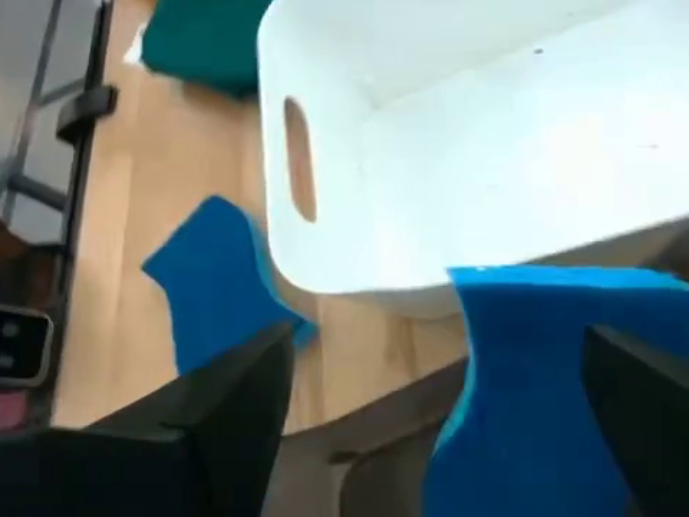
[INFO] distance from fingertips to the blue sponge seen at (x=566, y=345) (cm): 3.2
